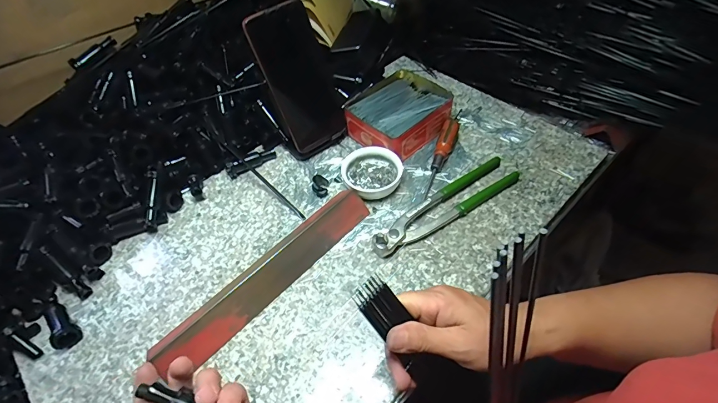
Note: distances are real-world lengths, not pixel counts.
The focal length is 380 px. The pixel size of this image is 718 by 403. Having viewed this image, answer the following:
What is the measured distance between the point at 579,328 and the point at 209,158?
46.2 cm

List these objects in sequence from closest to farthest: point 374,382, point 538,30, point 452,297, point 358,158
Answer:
point 452,297, point 374,382, point 358,158, point 538,30

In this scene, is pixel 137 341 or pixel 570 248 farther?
pixel 570 248

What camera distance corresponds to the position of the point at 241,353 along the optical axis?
0.36 metres

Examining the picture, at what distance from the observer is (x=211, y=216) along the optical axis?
47.0 cm

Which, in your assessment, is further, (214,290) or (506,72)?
(506,72)

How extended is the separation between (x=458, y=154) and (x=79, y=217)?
45.7cm

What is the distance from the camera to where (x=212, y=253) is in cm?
43.4

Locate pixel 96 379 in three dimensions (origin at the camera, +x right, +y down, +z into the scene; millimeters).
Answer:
(-245, 166, 356)

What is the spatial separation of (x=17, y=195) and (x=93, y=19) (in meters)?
0.27

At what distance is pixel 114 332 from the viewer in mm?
383

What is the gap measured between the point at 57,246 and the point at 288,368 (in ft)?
0.93

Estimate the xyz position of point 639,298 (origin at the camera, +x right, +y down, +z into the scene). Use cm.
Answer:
(24.5, 8.5, 33.3)

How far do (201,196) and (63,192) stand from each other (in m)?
0.14

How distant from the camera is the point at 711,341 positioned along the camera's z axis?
11.79 inches

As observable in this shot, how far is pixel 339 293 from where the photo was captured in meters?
0.39

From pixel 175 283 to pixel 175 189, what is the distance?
0.13 metres

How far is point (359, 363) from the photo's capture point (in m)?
0.35

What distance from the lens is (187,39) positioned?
53.5cm

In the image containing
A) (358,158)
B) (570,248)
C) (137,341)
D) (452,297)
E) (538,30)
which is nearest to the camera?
(452,297)

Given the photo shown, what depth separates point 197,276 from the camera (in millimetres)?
417

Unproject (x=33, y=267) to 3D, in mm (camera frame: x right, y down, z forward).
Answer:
(-346, 70, 405)

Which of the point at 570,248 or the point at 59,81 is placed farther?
the point at 570,248
